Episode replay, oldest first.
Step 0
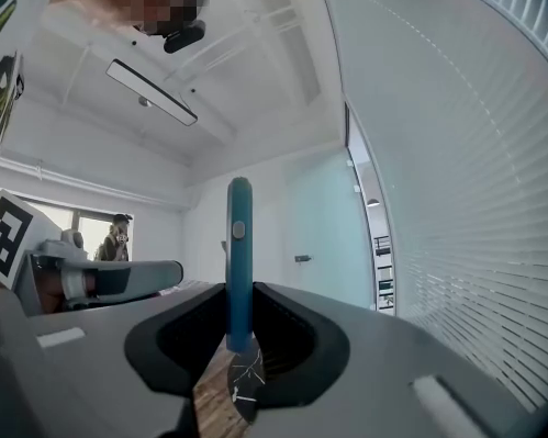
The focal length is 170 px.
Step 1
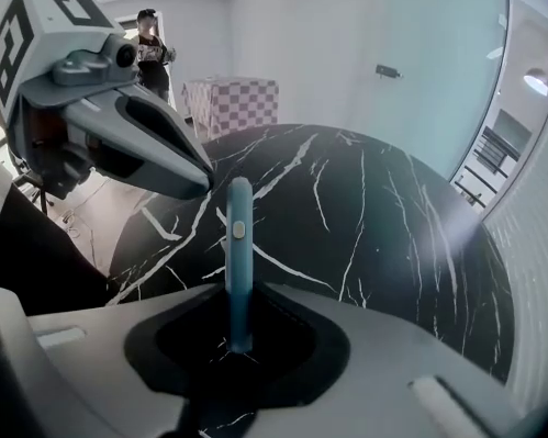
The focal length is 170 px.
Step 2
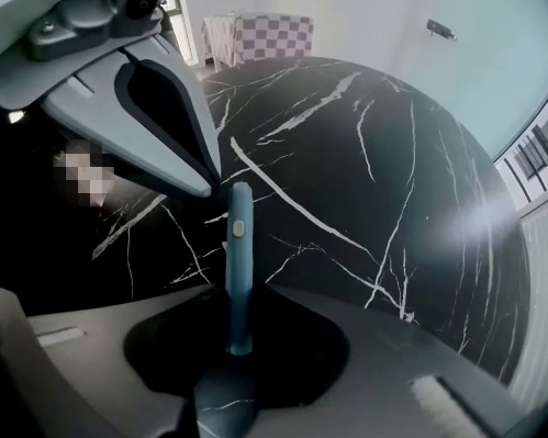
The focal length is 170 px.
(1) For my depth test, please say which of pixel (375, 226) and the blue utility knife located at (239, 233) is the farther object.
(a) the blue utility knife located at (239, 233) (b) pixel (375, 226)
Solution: b
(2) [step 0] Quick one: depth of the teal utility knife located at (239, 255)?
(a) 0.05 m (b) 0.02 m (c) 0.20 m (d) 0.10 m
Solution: d
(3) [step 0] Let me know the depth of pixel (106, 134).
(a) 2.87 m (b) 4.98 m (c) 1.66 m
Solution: c
